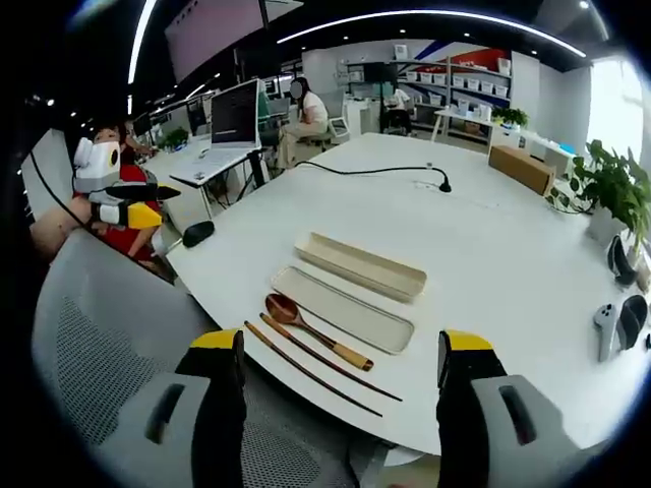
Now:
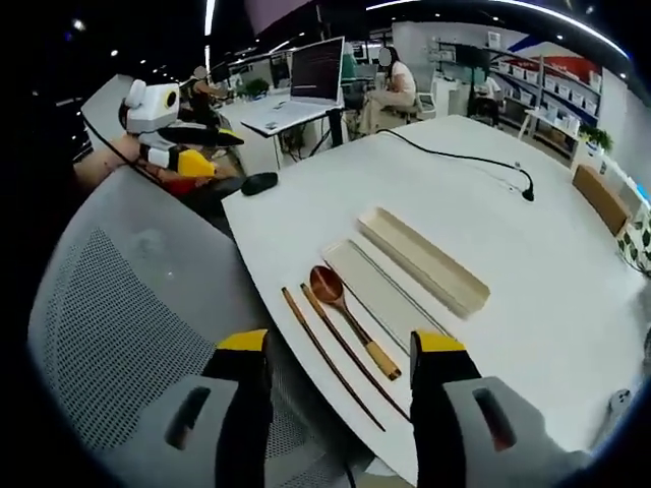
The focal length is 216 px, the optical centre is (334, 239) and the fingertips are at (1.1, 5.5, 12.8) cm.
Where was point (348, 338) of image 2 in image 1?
[315, 347]
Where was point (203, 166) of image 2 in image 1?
[152, 216]
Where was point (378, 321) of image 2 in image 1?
[337, 326]
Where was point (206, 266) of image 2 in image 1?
[171, 317]
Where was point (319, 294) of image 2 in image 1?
[278, 318]
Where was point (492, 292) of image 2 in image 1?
[429, 275]
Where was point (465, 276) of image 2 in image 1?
[402, 269]
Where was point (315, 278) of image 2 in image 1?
[271, 305]
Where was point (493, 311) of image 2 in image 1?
[436, 290]
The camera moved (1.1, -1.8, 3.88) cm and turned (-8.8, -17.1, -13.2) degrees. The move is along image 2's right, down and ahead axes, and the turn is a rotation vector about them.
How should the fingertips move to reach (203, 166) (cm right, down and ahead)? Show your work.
Match in image 1: (152, 216)
Lens distortion: too large to triangulate
Depth ≈ 20.9 cm
Right of the camera ≈ -15.4 cm
Down from the camera ≈ -8.6 cm
From the fingertips = (right, down, depth) - fingertips = (-15.4, -8.6, 20.9) - (1.1, 5.5, 12.8) = (-16.5, -14.1, 8.1) cm
Between the fingers? no
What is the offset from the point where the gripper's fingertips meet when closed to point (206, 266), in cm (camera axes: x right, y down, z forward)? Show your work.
Match in image 1: (171, 317)
Lens distortion: too large to triangulate
Depth ≈ 27.8 cm
Right of the camera ≈ -19.0 cm
Down from the camera ≈ 4.1 cm
From the fingertips = (right, down, depth) - fingertips = (-19.0, 4.1, 27.8) - (1.1, 5.5, 12.8) = (-20.1, -1.4, 15.0) cm
Between the fingers? no
